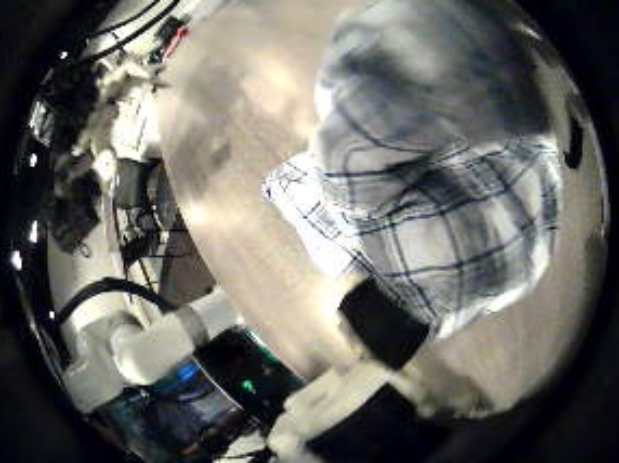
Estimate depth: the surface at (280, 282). 0.217 m
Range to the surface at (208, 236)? 0.266 m
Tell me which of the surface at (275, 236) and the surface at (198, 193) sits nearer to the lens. the surface at (275, 236)
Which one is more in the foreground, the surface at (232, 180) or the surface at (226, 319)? the surface at (232, 180)
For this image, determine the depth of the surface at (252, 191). 0.210 m
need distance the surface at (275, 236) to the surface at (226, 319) 0.275 m
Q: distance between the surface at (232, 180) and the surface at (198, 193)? 0.102 m
